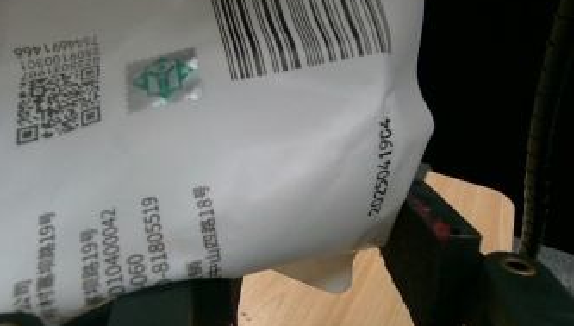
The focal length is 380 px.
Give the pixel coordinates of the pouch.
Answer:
(171, 130)

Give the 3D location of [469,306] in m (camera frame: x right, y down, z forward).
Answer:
(0.036, 0.028, 0.073)

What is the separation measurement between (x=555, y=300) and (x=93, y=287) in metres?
0.074

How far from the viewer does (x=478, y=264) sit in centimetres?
7.0

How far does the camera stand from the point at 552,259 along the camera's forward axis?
1135 mm

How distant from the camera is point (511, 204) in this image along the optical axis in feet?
1.151

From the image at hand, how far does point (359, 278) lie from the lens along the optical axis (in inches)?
10.21

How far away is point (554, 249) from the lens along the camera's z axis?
3.750 feet

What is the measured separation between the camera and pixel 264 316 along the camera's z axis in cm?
22.8

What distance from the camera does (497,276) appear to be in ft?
0.212

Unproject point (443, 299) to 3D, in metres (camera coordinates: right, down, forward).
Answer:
(0.030, 0.027, 0.072)

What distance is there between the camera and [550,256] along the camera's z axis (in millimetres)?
1143
